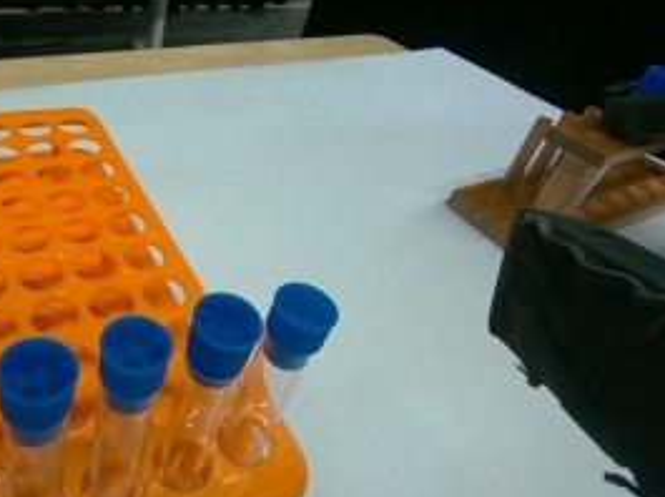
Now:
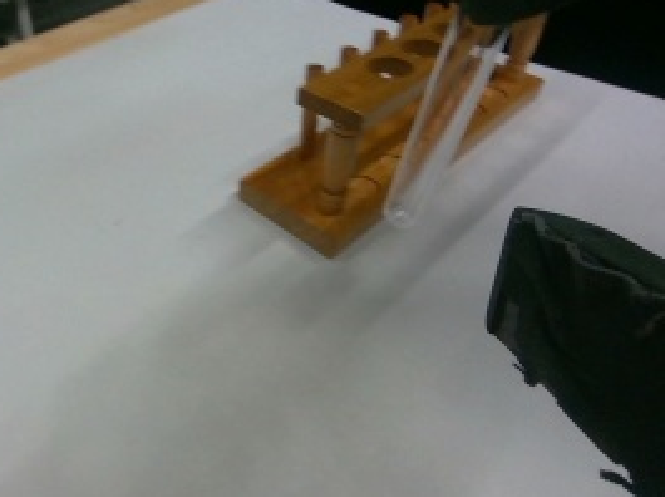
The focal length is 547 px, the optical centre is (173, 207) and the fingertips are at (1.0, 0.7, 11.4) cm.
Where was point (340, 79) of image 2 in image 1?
[583, 127]
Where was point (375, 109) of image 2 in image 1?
[615, 154]
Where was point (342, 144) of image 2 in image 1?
[567, 178]
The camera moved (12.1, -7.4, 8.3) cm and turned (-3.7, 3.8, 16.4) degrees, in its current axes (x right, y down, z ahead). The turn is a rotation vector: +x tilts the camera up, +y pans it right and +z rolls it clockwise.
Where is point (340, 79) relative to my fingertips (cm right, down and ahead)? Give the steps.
Match in image 1: (583, 127)
Lens distortion: small
Corrected for the turn = (583, 127) rotated by (3.7, -3.8, -16.4) degrees = (494, -10)
Shift in x = 494 - 340 = 154 px
Pixels from centre = 494 - 173 = 321 px
Depth = (focal length · move right - pixels from centre · move ahead) / shift = (547 · 12.1 - 321 · 8.3) / 154 = (6618.7 - 2664.3) / 154 = 3954.4 / 154 = 25.7 cm
Right of the camera = (x - centre x) · depth / focal length = (340 - 173) · 25.7 / 547 = 7.8 cm
Down from the camera = (y - centre y) · depth / focal length = (79 - 207) · 25.7 / 547 = -6.0 cm
From the fingertips = (right, down, depth) - fingertips = (7.8, -6.0, 25.7) - (1.0, 0.7, 11.4) = (6.8, -6.7, 14.3) cm
Between the fingers? no
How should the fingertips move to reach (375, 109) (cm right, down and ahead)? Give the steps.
Match in image 1: (615, 154)
Lens distortion: small
Corrected for the turn = (615, 154) rotated by (3.7, -3.8, -16.4) degrees = (528, 8)
Shift in x = 528 - 375 = 153 px
Pixels from centre = 528 - 173 = 355 px
Depth = (focal length · move right - pixels from centre · move ahead) / shift = (547 · 12.1 - 355 · 8.3) / 153 = (6618.7 - 2946.5) / 153 = 3672.2 / 153 = 24.0 cm
Right of the camera = (x - centre x) · depth / focal length = (375 - 173) · 24.0 / 547 = 8.9 cm
Down from the camera = (y - centre y) · depth / focal length = (109 - 207) · 24.0 / 547 = -4.3 cm
From the fingertips = (right, down, depth) - fingertips = (8.9, -4.3, 24.0) - (1.0, 0.7, 11.4) = (7.9, -5.0, 12.6) cm
Between the fingers? no
